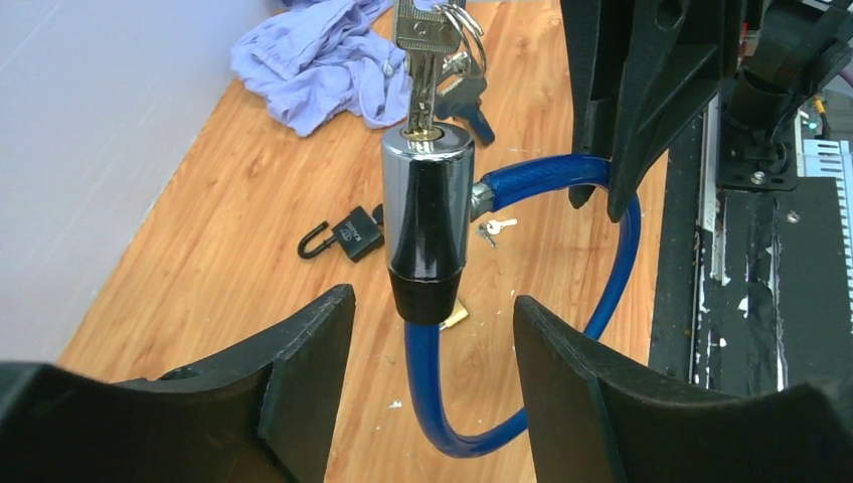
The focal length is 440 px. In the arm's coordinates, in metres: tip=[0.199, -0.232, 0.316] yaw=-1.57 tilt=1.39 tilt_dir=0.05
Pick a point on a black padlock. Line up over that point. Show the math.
Black padlock: pixel (356, 233)
Where the gripper would land: (432, 299)
Error right in the picture ≈ -0.175 m
Error up in the picture ≈ 0.208 m
Picture right, in the arm's axes = (cos(yaw), sin(yaw)) = (cos(-1.57), sin(-1.57)) = (0.001, -1.000)
Picture up, in the arm's axes = (-sin(yaw), cos(yaw)) = (1.000, 0.001)
Move = error right * picture right + error up * picture up = -0.175 * (0.001, -1.000) + 0.208 * (1.000, 0.001) = (0.208, 0.175) m
New position = tip + move = (0.199, -0.232) + (0.208, 0.175) = (0.407, -0.057) m
Length of the move = sqrt(0.208^2 + 0.175^2) = 0.272 m
Lined up to begin with (within 0.02 m)? 0.272 >= 0.02, so no
